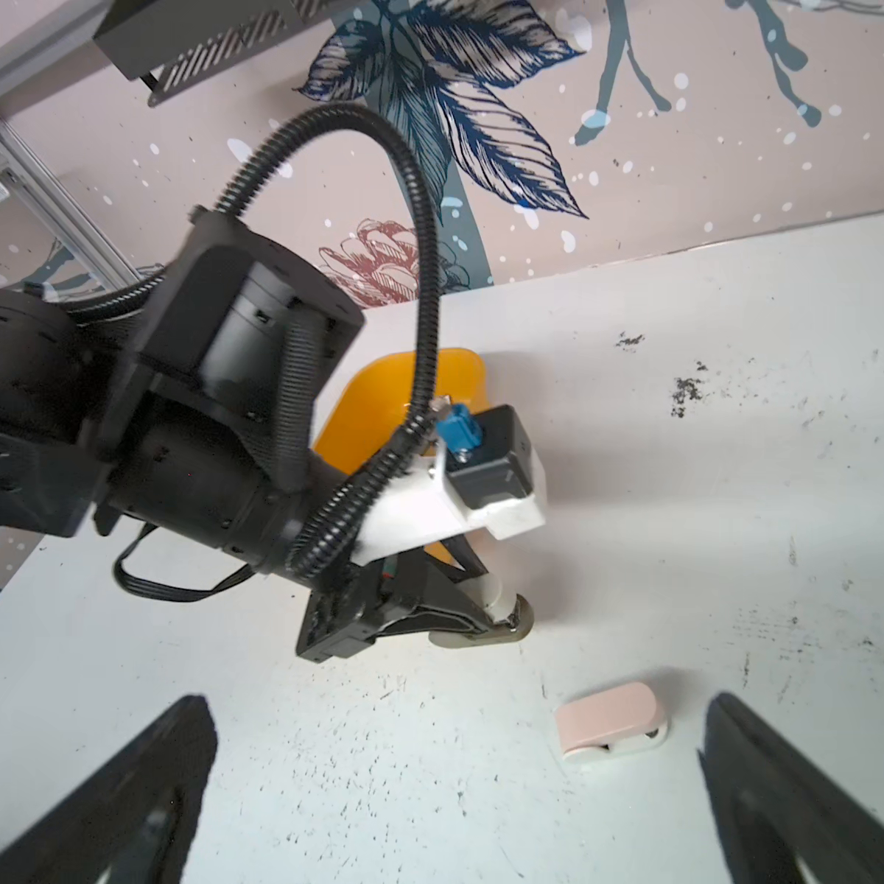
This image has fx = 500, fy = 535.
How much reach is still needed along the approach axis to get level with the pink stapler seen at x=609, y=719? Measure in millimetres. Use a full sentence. To be level with the pink stapler seen at x=609, y=719, the gripper must still advance 123 millimetres.
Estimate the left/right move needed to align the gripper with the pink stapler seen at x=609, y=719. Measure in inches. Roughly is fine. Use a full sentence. Lining my fingers up with the pink stapler seen at x=609, y=719 takes a sideways move of 4 inches to the right.
